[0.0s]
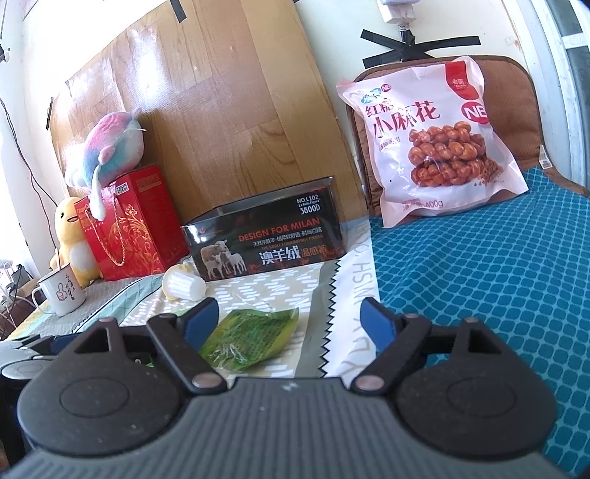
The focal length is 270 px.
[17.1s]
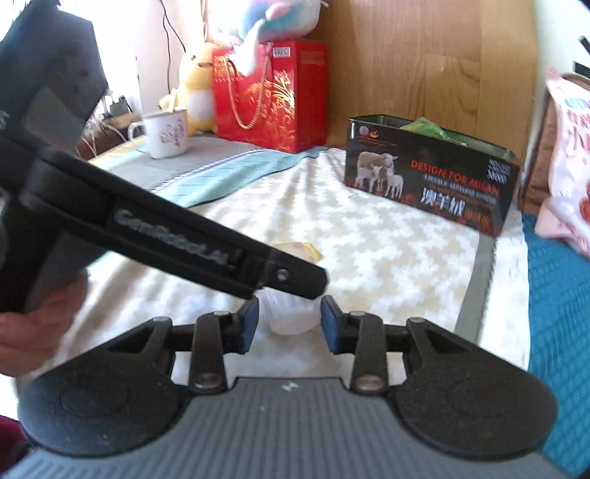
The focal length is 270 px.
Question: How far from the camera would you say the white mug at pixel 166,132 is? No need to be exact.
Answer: 431 mm.

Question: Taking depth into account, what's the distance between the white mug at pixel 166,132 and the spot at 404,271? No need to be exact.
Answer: 438 mm.

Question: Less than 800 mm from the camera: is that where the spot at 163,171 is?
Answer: Yes.

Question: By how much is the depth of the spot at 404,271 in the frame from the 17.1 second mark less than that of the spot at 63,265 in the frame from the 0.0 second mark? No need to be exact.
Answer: 213 mm.

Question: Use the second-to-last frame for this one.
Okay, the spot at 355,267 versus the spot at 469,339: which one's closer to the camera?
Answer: The spot at 469,339.

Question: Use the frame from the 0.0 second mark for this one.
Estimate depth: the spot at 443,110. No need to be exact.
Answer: 285 mm.

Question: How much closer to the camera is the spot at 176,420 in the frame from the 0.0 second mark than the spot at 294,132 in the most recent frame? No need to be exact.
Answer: 386 mm.

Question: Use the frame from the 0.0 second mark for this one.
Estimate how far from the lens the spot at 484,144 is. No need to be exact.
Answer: 261 mm.

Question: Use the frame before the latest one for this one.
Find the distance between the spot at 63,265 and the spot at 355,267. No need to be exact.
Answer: 533 mm.

